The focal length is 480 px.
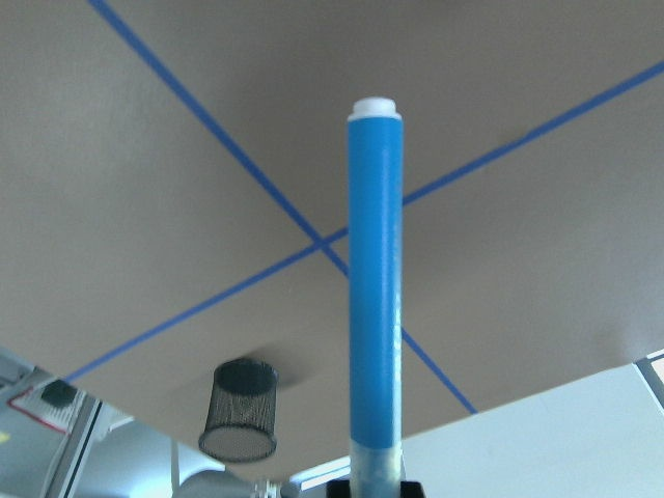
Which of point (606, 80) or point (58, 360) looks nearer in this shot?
point (606, 80)

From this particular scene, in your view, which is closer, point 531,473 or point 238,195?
point 238,195

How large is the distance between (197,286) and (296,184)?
17.0 centimetres

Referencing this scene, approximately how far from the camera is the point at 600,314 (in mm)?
572

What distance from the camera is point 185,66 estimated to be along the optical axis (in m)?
0.366

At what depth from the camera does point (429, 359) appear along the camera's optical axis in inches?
24.28

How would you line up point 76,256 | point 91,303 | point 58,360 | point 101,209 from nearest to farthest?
point 101,209
point 76,256
point 91,303
point 58,360

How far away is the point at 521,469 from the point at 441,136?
5.364ft

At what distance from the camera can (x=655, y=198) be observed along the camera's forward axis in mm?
464

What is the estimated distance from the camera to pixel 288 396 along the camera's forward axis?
2.156 ft

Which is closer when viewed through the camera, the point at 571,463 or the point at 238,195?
the point at 238,195

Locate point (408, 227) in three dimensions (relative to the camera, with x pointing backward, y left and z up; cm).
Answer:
(-47.7, -7.6, 2.0)

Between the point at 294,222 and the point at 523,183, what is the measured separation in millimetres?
219

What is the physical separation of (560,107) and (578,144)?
44 mm

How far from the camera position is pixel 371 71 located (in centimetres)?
37.4

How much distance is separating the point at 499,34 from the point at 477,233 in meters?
0.193

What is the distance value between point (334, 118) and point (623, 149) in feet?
0.858

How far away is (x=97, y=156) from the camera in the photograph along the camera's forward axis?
411mm

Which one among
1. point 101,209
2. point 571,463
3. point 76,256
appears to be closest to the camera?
point 101,209

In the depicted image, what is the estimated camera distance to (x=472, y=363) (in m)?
0.625

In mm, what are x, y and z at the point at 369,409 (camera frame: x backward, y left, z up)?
(-132, -10, -45)

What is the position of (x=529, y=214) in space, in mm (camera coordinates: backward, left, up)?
(-471, -194, 33)

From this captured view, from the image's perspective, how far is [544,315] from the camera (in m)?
0.569
